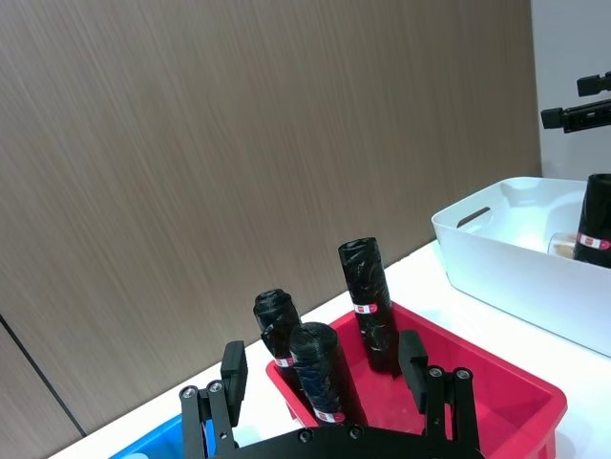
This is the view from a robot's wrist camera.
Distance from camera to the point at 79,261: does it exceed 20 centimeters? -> yes
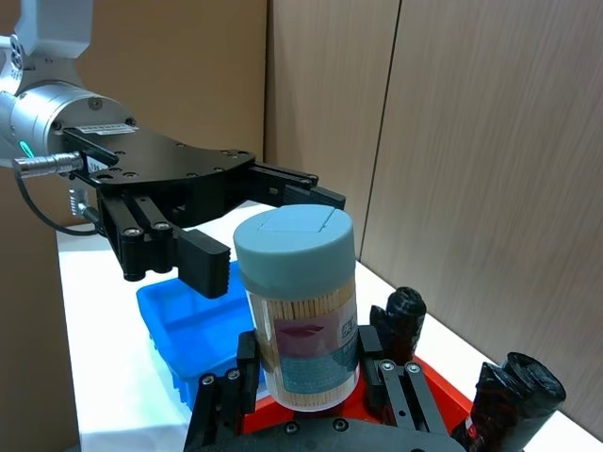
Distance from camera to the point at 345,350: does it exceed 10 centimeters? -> yes
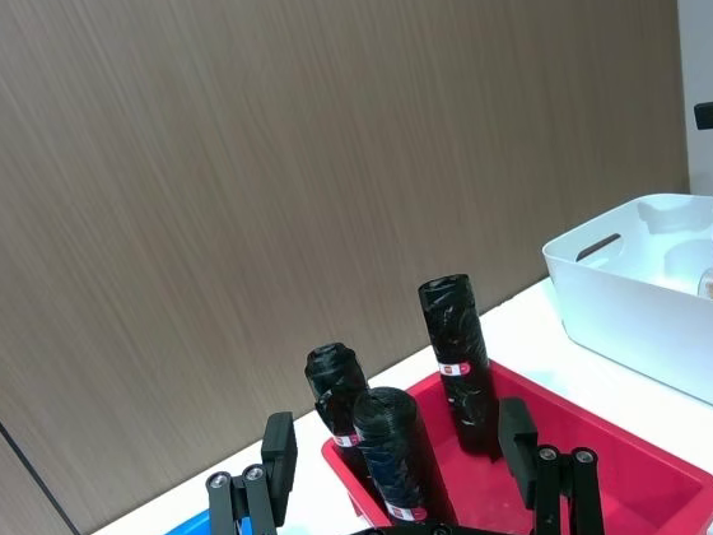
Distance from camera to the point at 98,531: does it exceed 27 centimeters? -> yes
